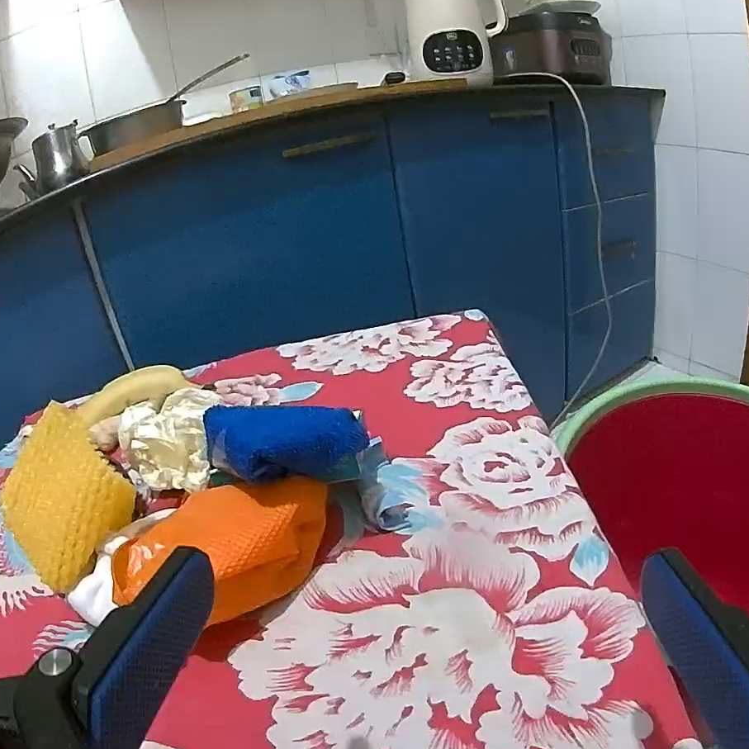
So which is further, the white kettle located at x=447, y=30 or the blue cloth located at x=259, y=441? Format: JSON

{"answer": "white kettle"}

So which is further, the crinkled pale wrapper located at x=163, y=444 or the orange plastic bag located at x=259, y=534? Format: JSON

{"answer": "crinkled pale wrapper"}

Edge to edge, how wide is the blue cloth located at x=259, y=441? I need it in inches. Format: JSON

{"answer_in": 1.3}

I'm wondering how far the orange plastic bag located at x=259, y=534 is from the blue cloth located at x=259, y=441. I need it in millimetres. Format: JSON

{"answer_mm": 43}

